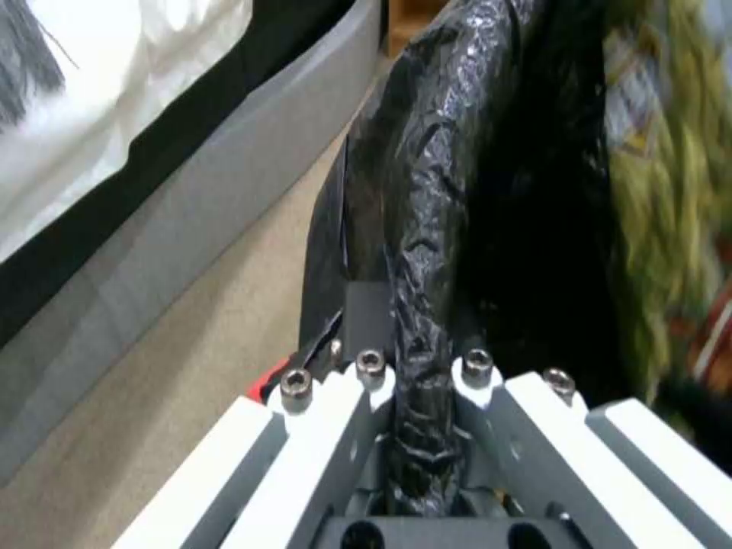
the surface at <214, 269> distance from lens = 71.9 centimeters
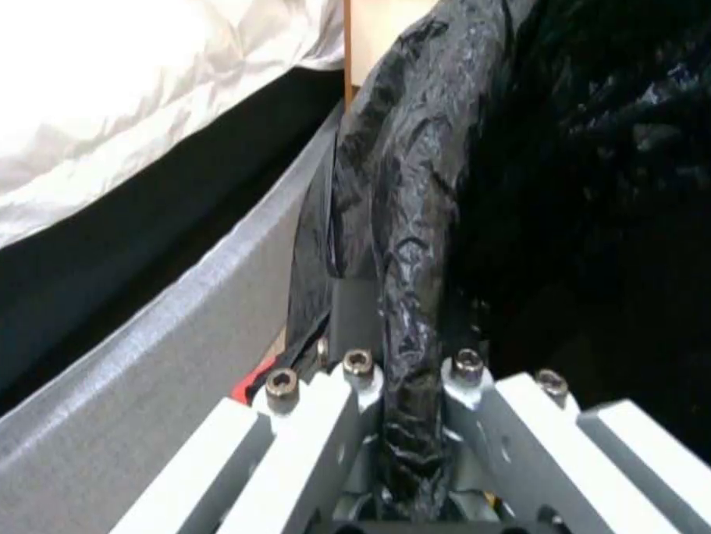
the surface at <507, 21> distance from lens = 12.0 centimeters
